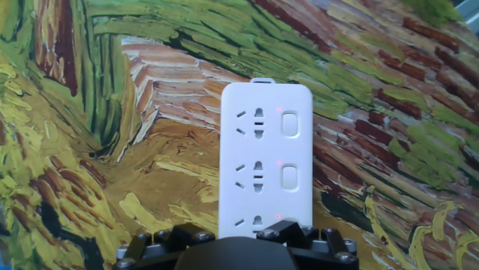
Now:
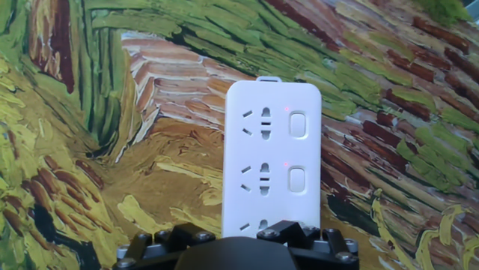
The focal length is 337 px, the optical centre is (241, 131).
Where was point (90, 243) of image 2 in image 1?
[93, 239]
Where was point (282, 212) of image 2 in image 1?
[276, 209]
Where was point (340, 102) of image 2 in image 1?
[332, 102]
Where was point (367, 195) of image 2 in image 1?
[360, 192]
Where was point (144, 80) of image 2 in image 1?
[143, 83]
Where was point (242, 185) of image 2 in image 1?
[236, 183]
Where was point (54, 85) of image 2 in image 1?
[58, 89]
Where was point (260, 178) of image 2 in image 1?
[253, 176]
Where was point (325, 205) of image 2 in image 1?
[319, 202]
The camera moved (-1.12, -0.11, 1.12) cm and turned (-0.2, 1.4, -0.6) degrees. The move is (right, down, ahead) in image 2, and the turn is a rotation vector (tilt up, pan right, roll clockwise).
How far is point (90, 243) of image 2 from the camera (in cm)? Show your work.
In image 1: (93, 239)
Lens distortion: small
Without the rotation = (93, 239) rotated by (0.2, -1.4, 0.6) degrees = (82, 237)
Parallax in x = 82 - 90 = -8 px, too small to triangulate
Depth ≈ 26.4 cm
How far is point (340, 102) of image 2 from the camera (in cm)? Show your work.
In image 1: (332, 102)
Lens distortion: small
Without the rotation = (332, 102) rotated by (0.2, -1.4, 0.6) degrees = (324, 102)
Parallax in x = 324 - 340 = -16 px
Pixels from centre = 324 - 241 = 83 px
Depth = (focal length · move right - pixels from centre · move ahead) / parallax = (337 · (-1.12) - 83 · 1.12) / (-16) = (-377.44 - 92.96) / (-16) = -470.4 / (-16) = 29.4 cm
